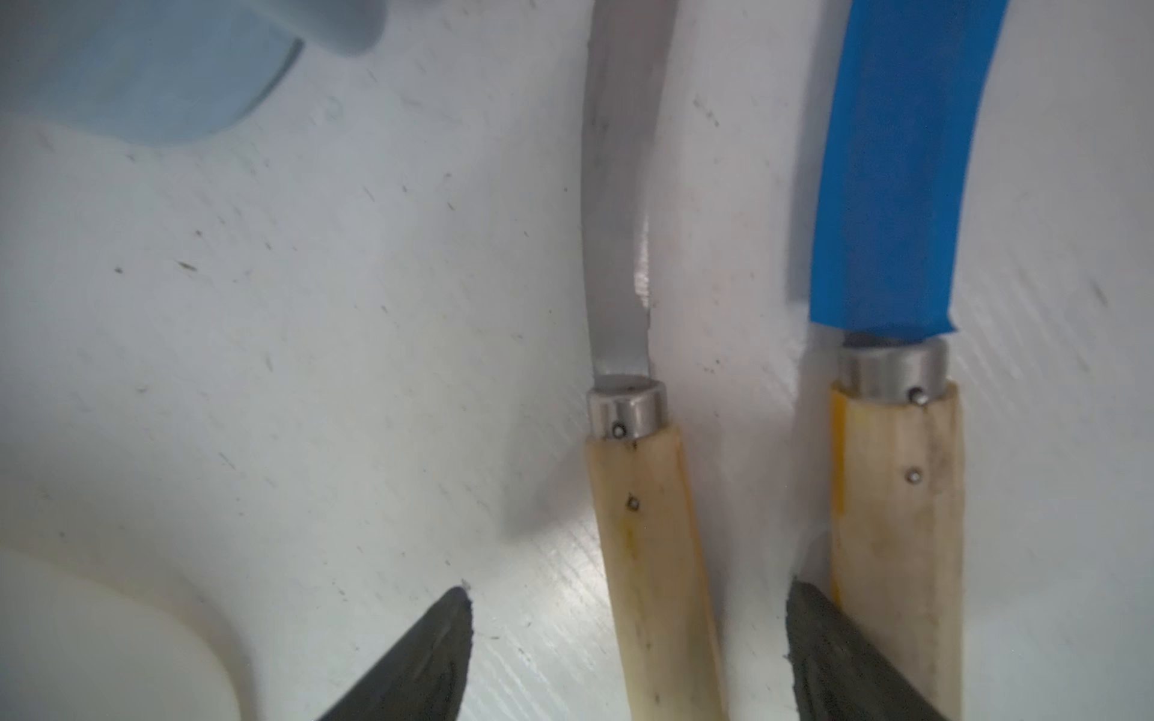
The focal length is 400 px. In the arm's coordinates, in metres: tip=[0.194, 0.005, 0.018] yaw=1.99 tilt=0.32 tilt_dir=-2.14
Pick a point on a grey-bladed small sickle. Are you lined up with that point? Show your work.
Grey-bladed small sickle: pixel (631, 36)
Where the gripper would land: (621, 592)
Gap right in the picture ~ 0.000 m
Gap up in the picture ~ 0.108 m
Picture right, in the arm's axes = (cos(yaw), sin(yaw)) = (cos(1.99), sin(1.99)) = (-0.407, 0.913)
Picture up, in the arm's axes = (-sin(yaw), cos(yaw)) = (-0.913, -0.407)
Move = gap right * picture right + gap up * picture up = 0.000 * (-0.407, 0.913) + 0.108 * (-0.913, -0.407) = (-0.099, -0.044) m
Target = tip + move = (0.194, 0.005) + (-0.099, -0.044) = (0.095, -0.039) m
Distance to move = sqrt((-0.099)**2 + (-0.044)**2) = 0.108 m
Lined up (within 0.02 m)? 0.108 >= 0.02, so no
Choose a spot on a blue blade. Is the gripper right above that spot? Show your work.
Blue blade: pixel (919, 46)
Where the gripper would land: (621, 592)
Gap right in the picture ~ 0.046 m
Gap up in the picture ~ 0.103 m
Picture right, in the arm's axes = (cos(yaw), sin(yaw)) = (cos(1.99), sin(1.99)) = (-0.407, 0.913)
Picture up, in the arm's axes = (-sin(yaw), cos(yaw)) = (-0.913, -0.407)
Move = gap right * picture right + gap up * picture up = 0.046 * (-0.407, 0.913) + 0.103 * (-0.913, -0.407) = (-0.113, 0.000) m
Target = tip + move = (0.194, 0.005) + (-0.113, 0.000) = (0.081, 0.005) m
Distance to move = sqrt((-0.113)**2 + 0.000**2) = 0.113 m
Lined up (within 0.02 m)? 0.113 >= 0.02, so no
